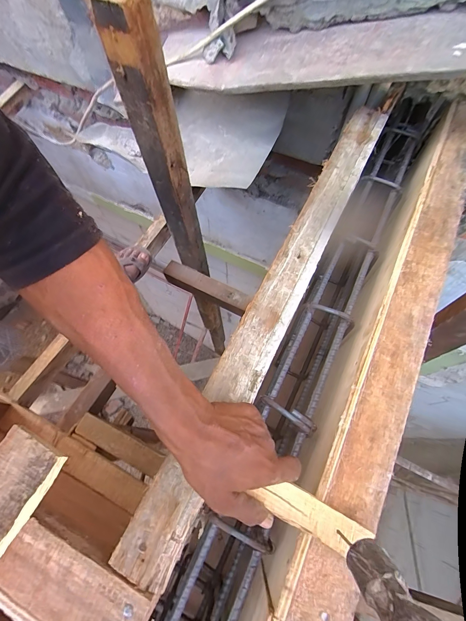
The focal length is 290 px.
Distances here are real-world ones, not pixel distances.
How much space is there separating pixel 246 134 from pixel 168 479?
699mm

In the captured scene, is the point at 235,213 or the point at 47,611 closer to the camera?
the point at 47,611

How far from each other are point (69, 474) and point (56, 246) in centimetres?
61.4

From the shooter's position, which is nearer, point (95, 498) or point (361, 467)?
point (361, 467)

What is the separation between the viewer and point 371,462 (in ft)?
1.007

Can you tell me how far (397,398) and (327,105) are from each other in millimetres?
625

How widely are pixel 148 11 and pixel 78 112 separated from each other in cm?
91.0

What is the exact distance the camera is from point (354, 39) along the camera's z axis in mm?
467

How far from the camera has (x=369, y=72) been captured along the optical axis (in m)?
0.445

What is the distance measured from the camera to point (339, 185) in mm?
466

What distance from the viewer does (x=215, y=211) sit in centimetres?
111.8

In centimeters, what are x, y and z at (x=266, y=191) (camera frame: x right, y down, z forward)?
(10.9, -39.1, 93.9)

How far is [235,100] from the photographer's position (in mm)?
678

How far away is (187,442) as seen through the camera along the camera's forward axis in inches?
10.08

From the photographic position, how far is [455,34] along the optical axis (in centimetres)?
40.4

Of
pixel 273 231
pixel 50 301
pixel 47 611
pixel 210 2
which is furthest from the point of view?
pixel 273 231

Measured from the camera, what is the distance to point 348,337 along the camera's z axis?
45.4 centimetres

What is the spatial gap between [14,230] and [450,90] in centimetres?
73.4

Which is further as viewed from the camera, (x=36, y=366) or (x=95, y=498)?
(x=36, y=366)

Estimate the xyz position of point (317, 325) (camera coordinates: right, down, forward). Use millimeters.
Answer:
(227, 40, 768)

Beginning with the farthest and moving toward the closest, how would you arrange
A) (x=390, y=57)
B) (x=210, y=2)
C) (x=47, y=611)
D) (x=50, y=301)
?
(x=210, y=2) → (x=390, y=57) → (x=47, y=611) → (x=50, y=301)

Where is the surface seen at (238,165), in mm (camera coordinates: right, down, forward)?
(13, -327, 645)

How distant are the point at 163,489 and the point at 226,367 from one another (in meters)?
0.142
